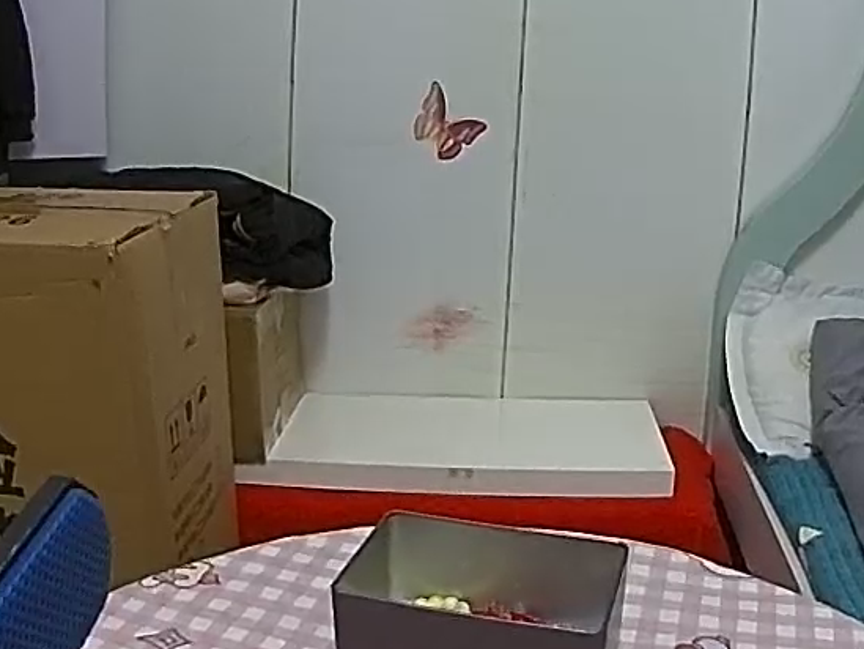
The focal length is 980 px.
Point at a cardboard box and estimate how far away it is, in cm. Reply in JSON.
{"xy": [263, 333], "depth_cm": 143.8}
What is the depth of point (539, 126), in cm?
165.9
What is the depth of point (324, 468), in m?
1.447
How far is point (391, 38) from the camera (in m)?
1.637
